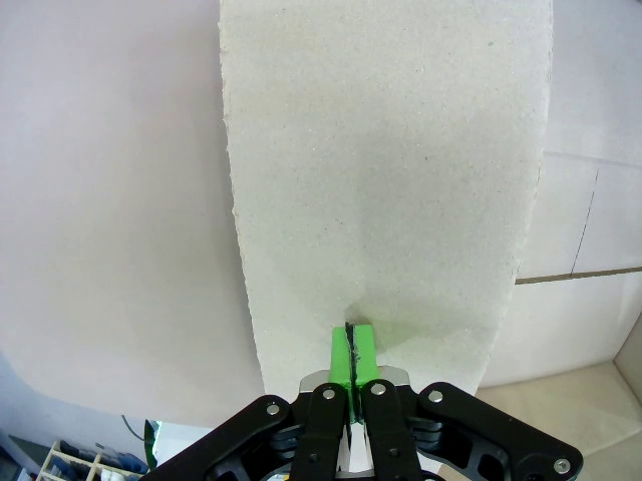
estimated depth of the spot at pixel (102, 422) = 185cm
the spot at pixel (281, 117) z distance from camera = 10cm
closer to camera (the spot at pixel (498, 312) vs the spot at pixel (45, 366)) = the spot at pixel (498, 312)
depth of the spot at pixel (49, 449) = 216cm
